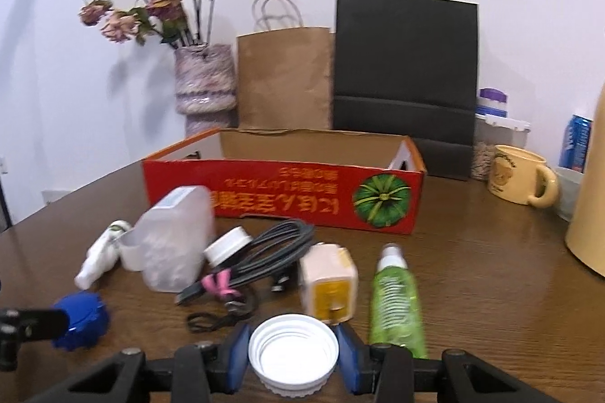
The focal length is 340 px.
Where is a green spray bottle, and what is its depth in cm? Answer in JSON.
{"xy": [396, 323], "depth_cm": 18.4}
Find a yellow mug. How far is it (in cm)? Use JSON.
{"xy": [517, 172], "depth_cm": 42.6}
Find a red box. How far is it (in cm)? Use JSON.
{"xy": [326, 178], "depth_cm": 33.4}
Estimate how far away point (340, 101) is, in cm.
54.7
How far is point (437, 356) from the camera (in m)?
0.198
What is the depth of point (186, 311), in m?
0.239
